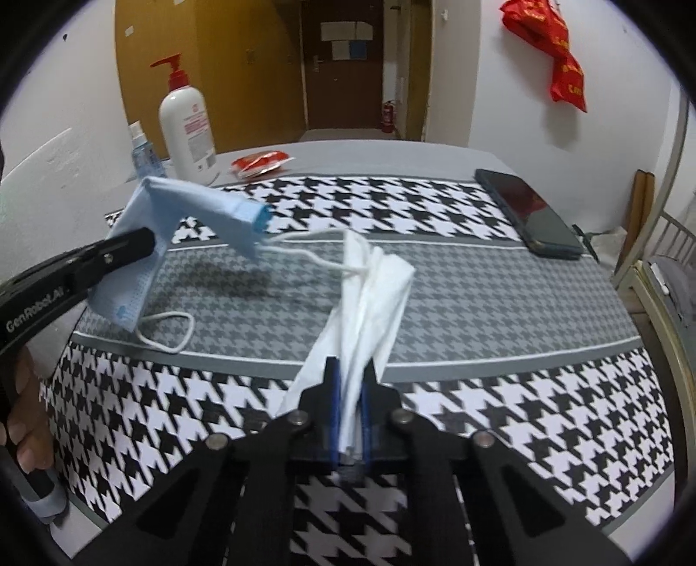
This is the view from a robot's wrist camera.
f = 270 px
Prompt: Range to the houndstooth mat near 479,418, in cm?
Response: About 11.2 cm.

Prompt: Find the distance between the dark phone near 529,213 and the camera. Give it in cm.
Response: About 22.0 cm.

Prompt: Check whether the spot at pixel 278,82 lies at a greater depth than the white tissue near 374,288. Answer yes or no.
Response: Yes.

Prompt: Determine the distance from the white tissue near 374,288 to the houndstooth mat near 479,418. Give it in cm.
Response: About 8.7 cm.

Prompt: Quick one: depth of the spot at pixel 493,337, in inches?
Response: About 5.6 in.

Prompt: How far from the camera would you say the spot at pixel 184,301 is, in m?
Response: About 0.168 m.

